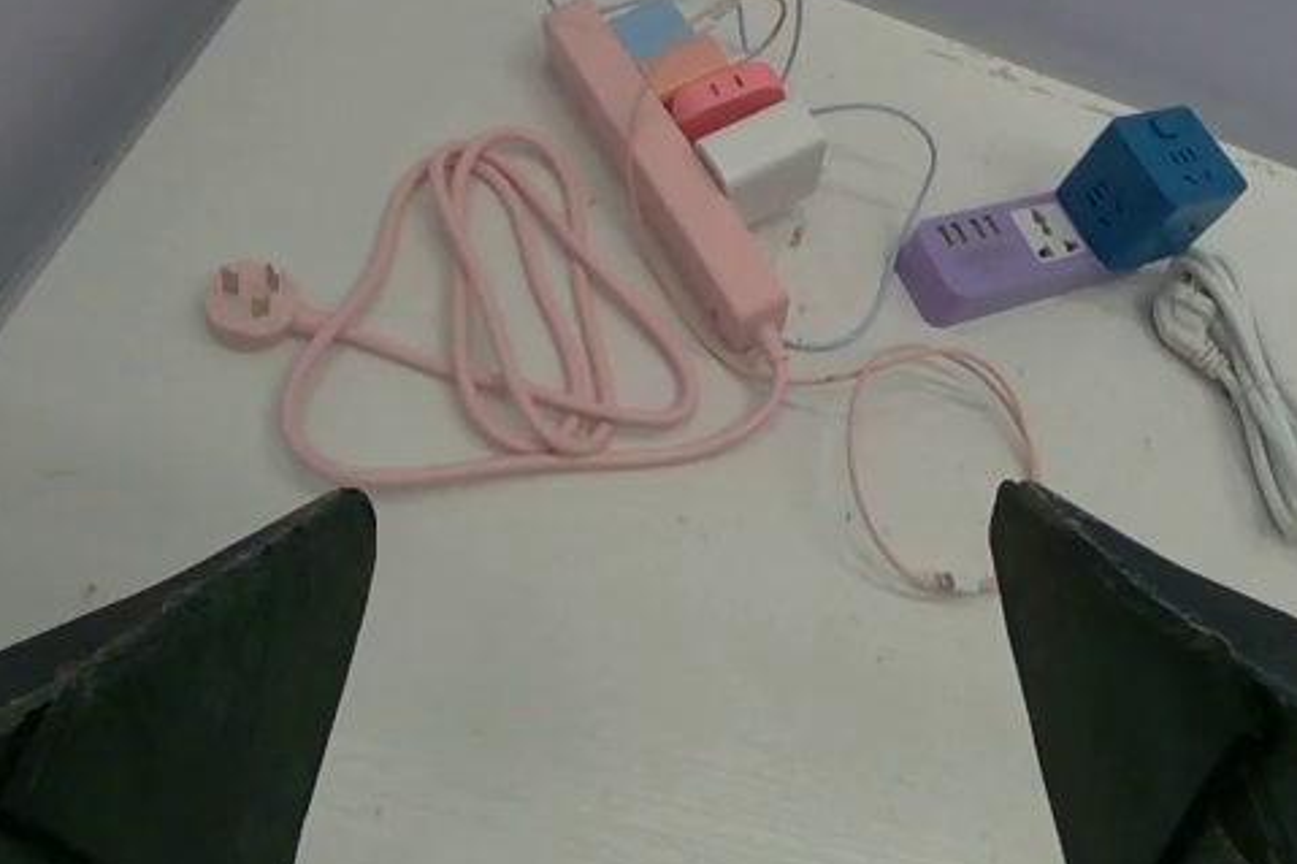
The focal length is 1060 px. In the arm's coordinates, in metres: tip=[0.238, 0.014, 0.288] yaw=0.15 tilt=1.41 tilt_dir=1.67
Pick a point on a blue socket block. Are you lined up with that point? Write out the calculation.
Blue socket block: at (1154, 180)
Spot straight below the gripper: (505, 801)
Gap right in the picture: about 0.278 m
Gap up in the picture: about 0.280 m
Picture right, in the arm's axes = (cos(yaw), sin(yaw)) = (cos(0.15), sin(0.15)) = (0.989, 0.149)
Picture up, in the arm's axes = (-sin(yaw), cos(yaw)) = (-0.149, 0.989)
Move = gap right * picture right + gap up * picture up = 0.278 * (0.989, 0.149) + 0.280 * (-0.149, 0.989) = (0.233, 0.318) m
Target = tip + move = (0.238, 0.014) + (0.233, 0.318) = (0.471, 0.332) m
Distance to move = sqrt(0.233^2 + 0.318^2) = 0.394 m
Lined up (within 0.02 m)? 0.394 >= 0.02, so no
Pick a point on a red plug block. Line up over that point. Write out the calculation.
Red plug block: at (721, 98)
Spot straight below the gripper: (505, 801)
Gap right in the picture: about 0.063 m
Gap up in the picture: about 0.302 m
Picture right, in the arm's axes = (cos(yaw), sin(yaw)) = (cos(0.15), sin(0.15)) = (0.989, 0.149)
Picture up, in the arm's axes = (-sin(yaw), cos(yaw)) = (-0.149, 0.989)
Move = gap right * picture right + gap up * picture up = 0.063 * (0.989, 0.149) + 0.302 * (-0.149, 0.989) = (0.017, 0.308) m
Target = tip + move = (0.238, 0.014) + (0.017, 0.308) = (0.255, 0.322) m
Distance to move = sqrt(0.017^2 + 0.308^2) = 0.308 m
Lined up already (within 0.02 m)? 0.308 >= 0.02, so no
